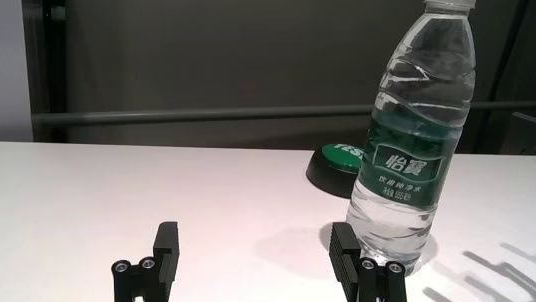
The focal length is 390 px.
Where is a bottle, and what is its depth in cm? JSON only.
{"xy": [421, 107], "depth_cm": 26.0}
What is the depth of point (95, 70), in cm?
86.0
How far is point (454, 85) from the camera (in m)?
0.25
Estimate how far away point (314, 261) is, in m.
0.32
